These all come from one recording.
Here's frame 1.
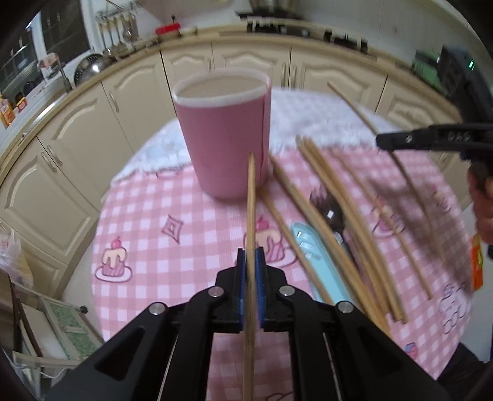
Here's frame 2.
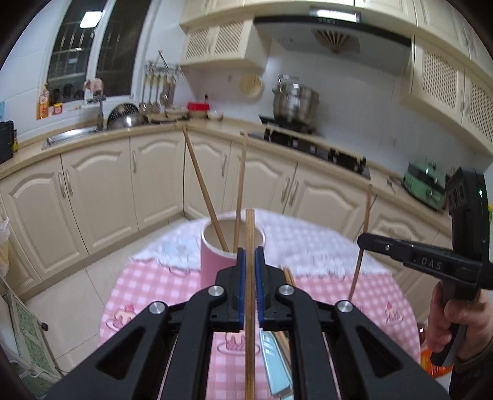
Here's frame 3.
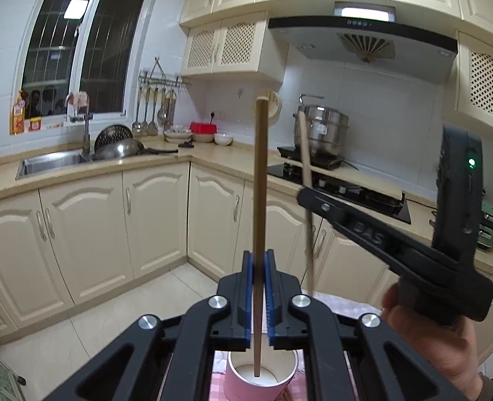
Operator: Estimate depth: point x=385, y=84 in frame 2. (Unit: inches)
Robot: about 33.2 inches
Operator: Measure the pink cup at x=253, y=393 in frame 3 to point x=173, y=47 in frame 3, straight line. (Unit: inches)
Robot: about 76.6 inches
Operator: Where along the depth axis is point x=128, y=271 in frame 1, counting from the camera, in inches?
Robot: about 6.0 inches
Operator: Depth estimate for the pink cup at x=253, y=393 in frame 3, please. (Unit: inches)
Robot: about 7.2 inches
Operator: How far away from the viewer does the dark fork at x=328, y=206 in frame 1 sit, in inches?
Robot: about 7.1 inches
